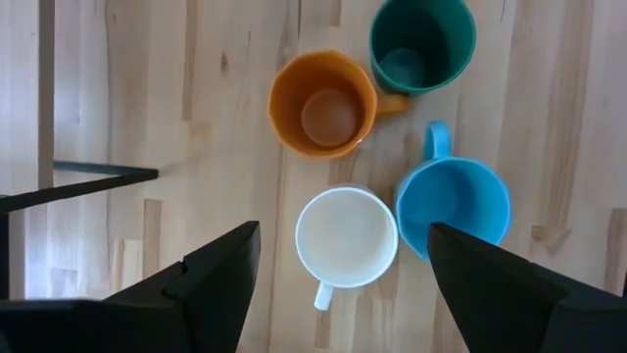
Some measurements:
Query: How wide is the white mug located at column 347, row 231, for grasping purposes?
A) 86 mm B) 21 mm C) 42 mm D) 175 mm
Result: A) 86 mm
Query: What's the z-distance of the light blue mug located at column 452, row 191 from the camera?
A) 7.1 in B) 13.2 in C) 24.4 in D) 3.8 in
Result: B) 13.2 in
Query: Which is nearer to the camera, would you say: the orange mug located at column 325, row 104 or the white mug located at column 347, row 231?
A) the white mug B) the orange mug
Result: A) the white mug
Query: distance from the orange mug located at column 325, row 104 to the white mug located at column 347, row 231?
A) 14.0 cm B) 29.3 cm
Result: A) 14.0 cm
